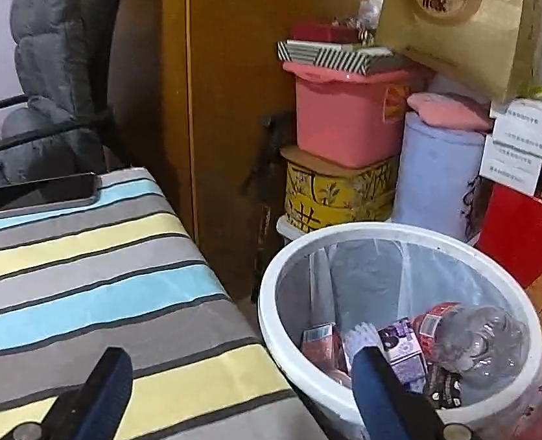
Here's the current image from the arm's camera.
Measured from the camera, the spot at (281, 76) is 0.819 m away.
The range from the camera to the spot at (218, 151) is 0.795 m.
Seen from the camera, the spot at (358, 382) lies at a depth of 0.108 m.
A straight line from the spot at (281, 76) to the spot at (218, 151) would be 0.216 m long.
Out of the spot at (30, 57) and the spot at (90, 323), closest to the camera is the spot at (90, 323).
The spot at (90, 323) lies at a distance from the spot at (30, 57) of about 0.608 m.
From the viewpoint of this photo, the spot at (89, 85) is 0.580 m away.
